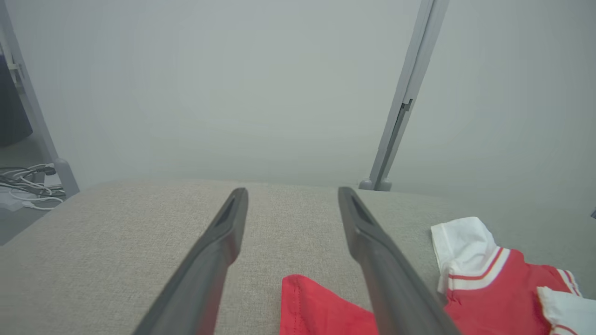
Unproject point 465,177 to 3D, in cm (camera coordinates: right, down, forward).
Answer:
(57.2, -0.2, 77.3)

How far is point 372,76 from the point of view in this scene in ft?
1.97

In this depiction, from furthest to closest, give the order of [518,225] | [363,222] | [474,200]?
1. [474,200]
2. [518,225]
3. [363,222]

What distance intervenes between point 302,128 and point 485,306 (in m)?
0.55

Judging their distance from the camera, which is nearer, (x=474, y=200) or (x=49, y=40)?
(x=49, y=40)

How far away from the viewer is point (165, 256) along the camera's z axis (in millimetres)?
253

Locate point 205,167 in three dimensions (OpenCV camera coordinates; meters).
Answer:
(-0.288, -0.032, 0.706)

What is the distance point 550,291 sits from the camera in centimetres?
21.3

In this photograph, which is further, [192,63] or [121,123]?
[121,123]

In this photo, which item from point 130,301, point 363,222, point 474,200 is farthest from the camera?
point 474,200

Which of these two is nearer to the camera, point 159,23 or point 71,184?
point 159,23

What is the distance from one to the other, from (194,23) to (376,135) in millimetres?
555

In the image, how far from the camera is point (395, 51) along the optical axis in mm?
572

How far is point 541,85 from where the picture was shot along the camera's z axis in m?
0.62

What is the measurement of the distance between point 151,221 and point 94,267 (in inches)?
3.19

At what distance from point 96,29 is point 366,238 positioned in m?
0.76

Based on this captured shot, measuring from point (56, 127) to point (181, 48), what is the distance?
447mm

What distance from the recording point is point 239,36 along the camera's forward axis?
540 millimetres

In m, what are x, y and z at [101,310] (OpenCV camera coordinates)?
(-0.176, 0.119, 0.194)

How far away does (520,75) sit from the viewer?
610 millimetres

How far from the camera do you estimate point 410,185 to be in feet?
2.59

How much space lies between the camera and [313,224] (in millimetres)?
324

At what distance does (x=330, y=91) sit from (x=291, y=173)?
0.27m
